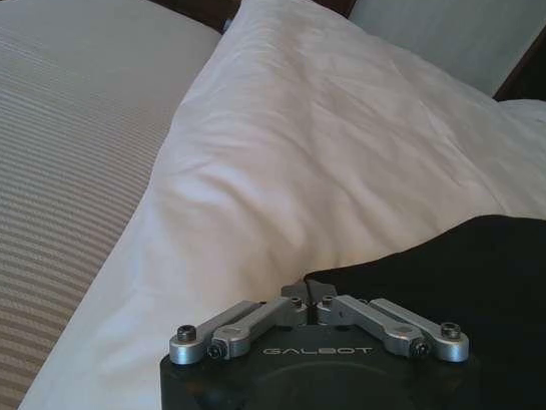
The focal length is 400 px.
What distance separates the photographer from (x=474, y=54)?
319.0 centimetres

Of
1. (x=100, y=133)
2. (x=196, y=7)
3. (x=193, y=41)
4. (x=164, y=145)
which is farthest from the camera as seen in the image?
(x=196, y=7)

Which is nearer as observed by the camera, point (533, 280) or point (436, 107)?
point (533, 280)

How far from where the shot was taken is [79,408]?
15.5 cm

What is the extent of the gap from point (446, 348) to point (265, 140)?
245 mm

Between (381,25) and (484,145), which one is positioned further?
(381,25)

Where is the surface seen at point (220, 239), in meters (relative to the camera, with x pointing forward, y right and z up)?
(0.229, -0.030, -0.020)

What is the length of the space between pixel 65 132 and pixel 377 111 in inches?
16.94

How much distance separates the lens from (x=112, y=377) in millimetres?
163

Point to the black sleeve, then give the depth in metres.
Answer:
(493, 287), 0.279 metres

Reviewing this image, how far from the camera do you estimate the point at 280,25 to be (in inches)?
32.10

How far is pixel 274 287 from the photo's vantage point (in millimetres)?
206

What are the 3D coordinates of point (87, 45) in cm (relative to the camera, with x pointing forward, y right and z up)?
(78.6, -36.7, 31.6)

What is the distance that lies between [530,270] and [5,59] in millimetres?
753

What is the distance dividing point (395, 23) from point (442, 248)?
10.674 ft

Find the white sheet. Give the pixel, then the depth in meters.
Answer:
(314, 155), 0.351 meters

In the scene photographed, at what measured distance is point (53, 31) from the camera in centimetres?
77.4

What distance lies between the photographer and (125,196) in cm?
48.8

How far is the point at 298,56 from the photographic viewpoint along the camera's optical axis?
2.151 feet
